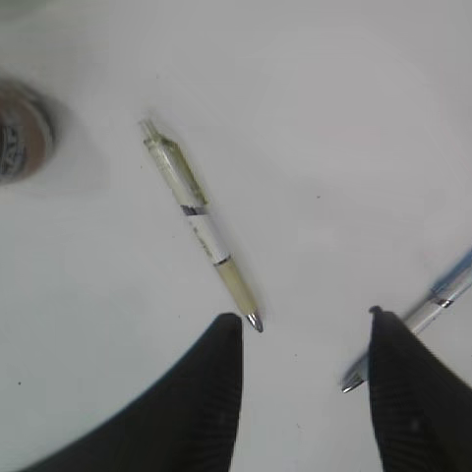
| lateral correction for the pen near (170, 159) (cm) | left by 7.8 |
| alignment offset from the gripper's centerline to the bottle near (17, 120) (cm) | left by 13.3, then up by 3.5 |
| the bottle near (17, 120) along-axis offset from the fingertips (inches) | 4.9 |
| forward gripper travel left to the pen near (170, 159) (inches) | 6.9 |
